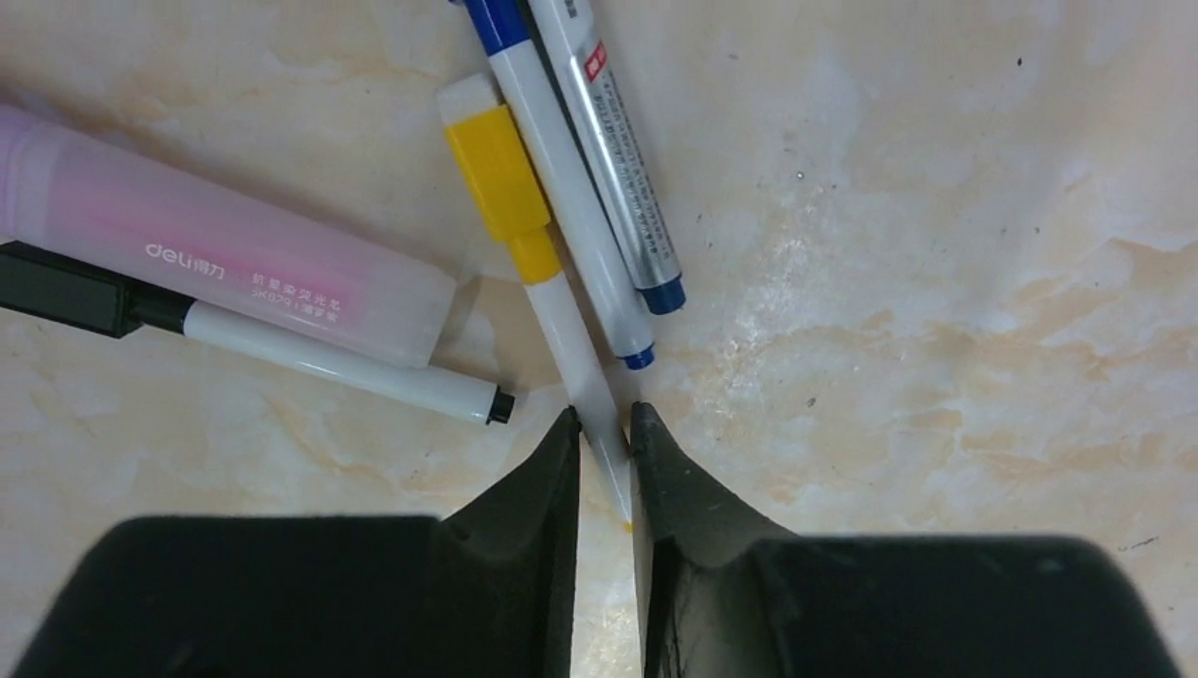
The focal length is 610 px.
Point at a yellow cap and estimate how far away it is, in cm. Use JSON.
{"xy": [485, 137], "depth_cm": 11.6}
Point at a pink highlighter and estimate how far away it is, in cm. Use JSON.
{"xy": [98, 204], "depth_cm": 11.1}
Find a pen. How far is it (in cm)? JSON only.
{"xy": [500, 27], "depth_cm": 11.0}
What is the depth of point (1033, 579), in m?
0.033
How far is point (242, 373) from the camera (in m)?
0.142
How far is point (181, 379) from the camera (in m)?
0.141
